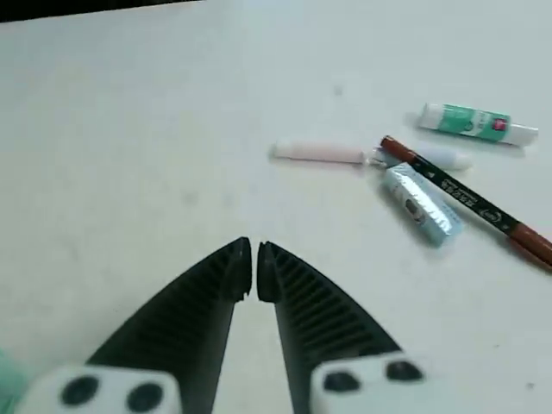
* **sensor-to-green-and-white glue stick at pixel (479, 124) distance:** 33.0 centimetres
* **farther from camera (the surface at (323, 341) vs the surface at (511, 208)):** the surface at (511, 208)
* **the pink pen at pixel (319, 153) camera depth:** 31.6 centimetres
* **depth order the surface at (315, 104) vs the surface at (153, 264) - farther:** the surface at (315, 104)
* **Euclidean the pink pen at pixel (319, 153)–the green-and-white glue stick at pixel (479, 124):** 13.9 centimetres
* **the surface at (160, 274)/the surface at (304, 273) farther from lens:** the surface at (160, 274)
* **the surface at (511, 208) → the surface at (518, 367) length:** 12.3 centimetres
